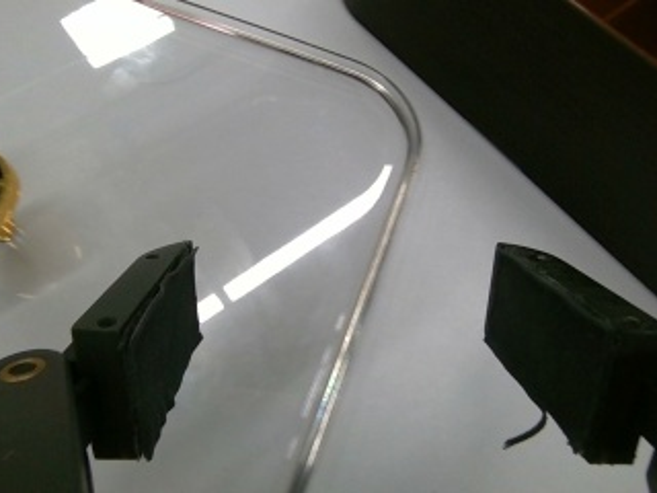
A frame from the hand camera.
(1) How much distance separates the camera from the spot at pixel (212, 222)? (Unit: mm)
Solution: 162 mm
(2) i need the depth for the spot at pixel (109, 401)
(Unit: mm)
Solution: 65 mm
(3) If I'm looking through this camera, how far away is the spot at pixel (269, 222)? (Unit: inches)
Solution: 6.5 in
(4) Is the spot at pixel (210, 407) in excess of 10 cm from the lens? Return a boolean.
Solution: true
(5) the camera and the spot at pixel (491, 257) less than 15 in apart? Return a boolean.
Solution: true
